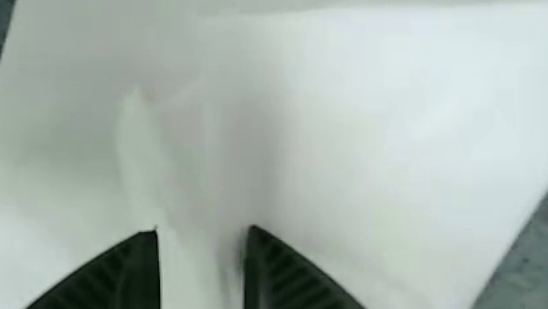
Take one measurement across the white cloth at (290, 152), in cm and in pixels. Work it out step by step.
True size ~ 12.3 cm
Opposite edges: (0, 66), (524, 222)
Apparent size = sqrt((524 - 0)**2 + (222 - 66)**2) = 547 px
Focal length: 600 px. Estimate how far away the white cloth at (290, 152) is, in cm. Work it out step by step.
Depth = focal length * true size / apparent size = 600 * 12.3 / 547 = 13.5 cm
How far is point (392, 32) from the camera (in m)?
0.124
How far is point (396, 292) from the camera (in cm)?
14.8
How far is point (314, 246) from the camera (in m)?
0.144
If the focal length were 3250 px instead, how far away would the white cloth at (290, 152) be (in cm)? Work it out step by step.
Depth = focal length * true size / apparent size = 3250 * 12.3 / 547 = 73.1 cm
